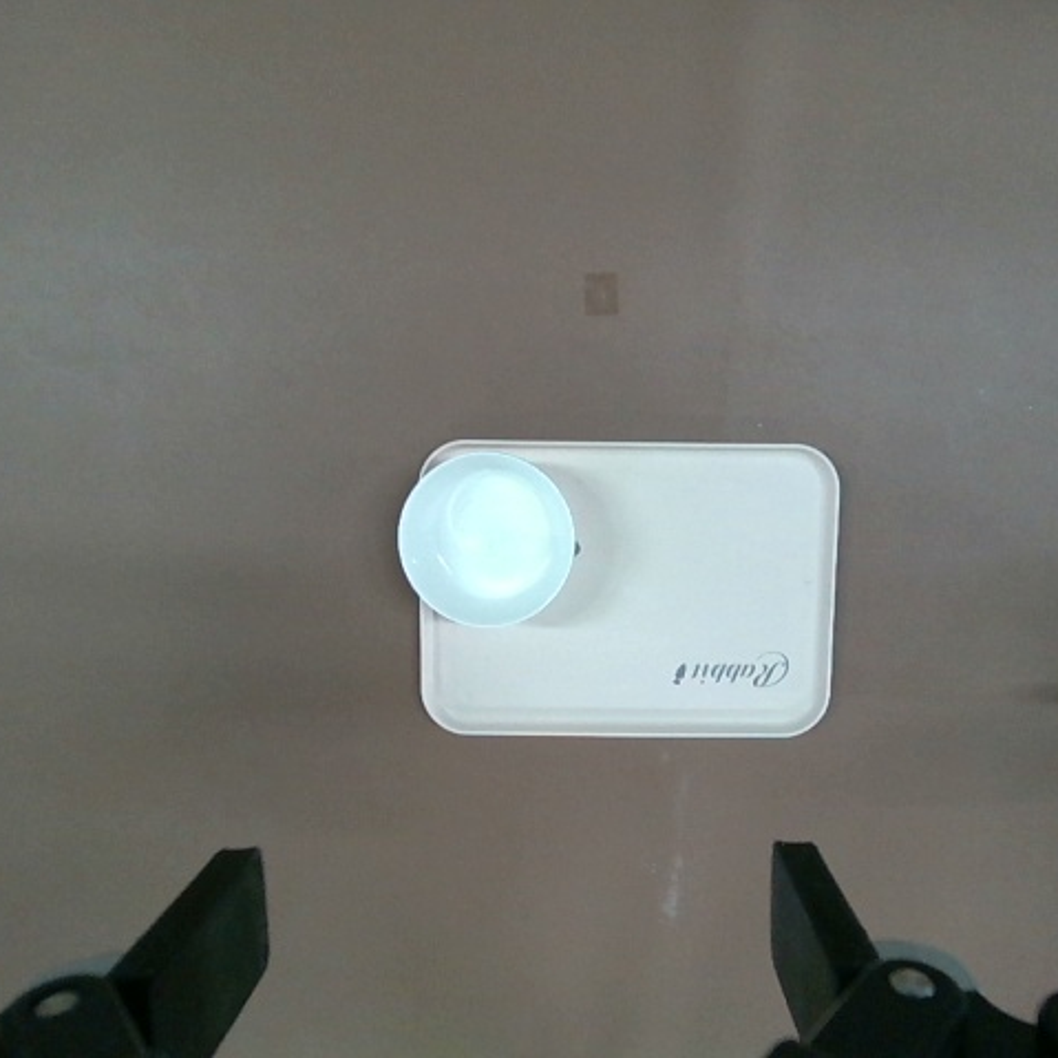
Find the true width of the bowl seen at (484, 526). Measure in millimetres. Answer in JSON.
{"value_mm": 119}
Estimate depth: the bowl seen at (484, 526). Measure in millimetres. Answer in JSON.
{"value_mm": 614}
